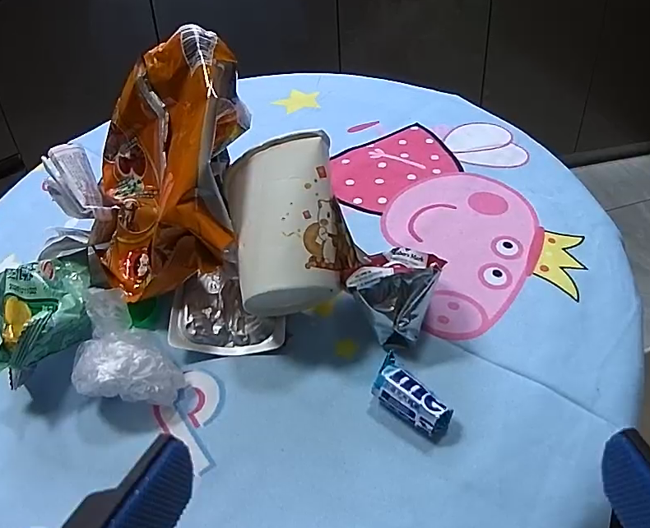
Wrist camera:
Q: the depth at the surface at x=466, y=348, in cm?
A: 26.5 cm from the camera.
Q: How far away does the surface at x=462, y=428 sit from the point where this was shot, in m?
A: The surface at x=462, y=428 sits about 0.230 m away.
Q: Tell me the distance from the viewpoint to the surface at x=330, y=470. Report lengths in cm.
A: Somewhere near 22.3 cm.
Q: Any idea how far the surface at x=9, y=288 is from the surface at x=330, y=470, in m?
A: I get 0.214 m.
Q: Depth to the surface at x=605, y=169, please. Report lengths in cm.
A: Approximately 133.4 cm.
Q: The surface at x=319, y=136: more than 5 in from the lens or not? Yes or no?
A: Yes
